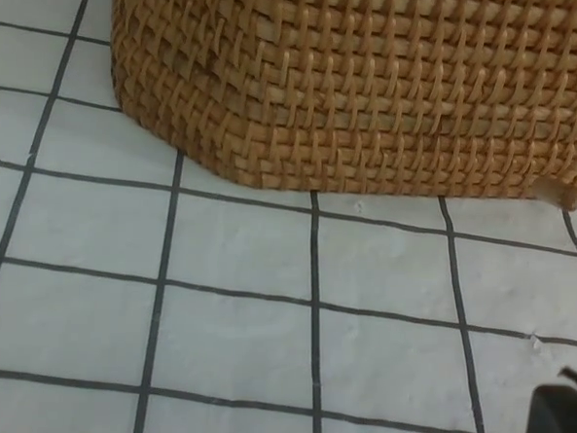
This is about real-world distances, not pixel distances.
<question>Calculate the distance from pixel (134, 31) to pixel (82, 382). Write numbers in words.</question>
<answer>twelve centimetres</answer>
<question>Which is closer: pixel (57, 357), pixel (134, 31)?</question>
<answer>pixel (57, 357)</answer>
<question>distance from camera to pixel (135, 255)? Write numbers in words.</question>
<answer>twenty-six centimetres</answer>
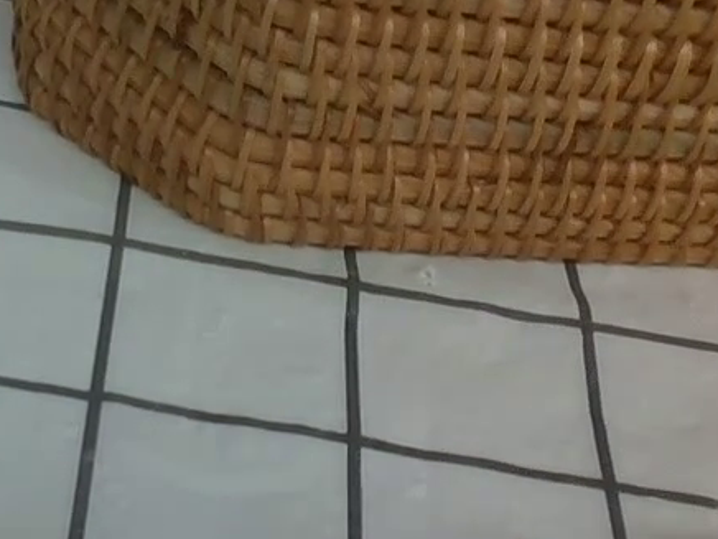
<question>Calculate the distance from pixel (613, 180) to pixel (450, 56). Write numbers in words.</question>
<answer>five centimetres</answer>
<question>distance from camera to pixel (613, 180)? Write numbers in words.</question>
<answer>thirty centimetres</answer>
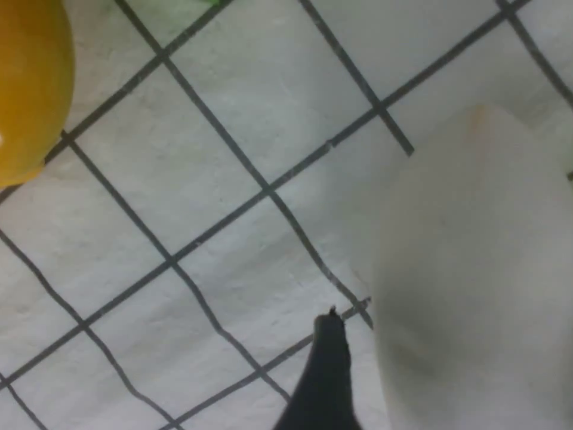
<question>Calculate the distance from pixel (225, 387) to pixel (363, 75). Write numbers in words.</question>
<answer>eleven centimetres</answer>
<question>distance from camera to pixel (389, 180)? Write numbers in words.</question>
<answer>sixteen centimetres</answer>
